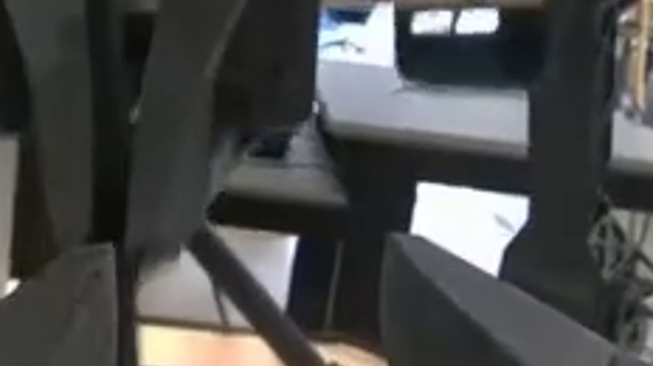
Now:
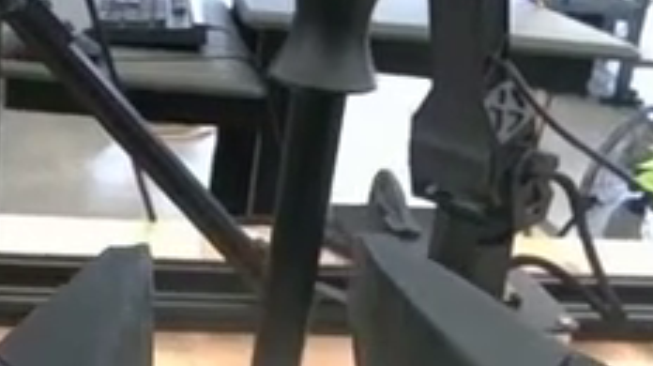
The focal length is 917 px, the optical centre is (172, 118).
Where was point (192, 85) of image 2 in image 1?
[272, 193]
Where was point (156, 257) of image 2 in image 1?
out of view
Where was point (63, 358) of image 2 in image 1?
on the gripper
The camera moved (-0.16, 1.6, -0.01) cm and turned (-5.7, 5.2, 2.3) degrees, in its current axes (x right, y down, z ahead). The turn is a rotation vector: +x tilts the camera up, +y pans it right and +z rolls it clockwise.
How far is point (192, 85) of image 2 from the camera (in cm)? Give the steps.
Match in image 1: (272, 193)
Lens distortion: small
Corrected for the turn = (272, 193) rotated by (5.7, -5.2, -2.3) degrees = (189, 99)
Disparity in y = 99 - 85 = 14 px
Pixels from centre = 99 - 118 = -19 px
Depth = (focal length × move down - pixels from centre × move ahead) / disparity = (917 × 1.6 - (-19) × (-0.01)) / 14 = (1467.2 - 0.19) / 14 = 1467.01 / 14 = 104.8 cm
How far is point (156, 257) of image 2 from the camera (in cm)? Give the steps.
Match in image 1: out of view, so can't triangulate
Estimated depth ≈ 69.3 cm
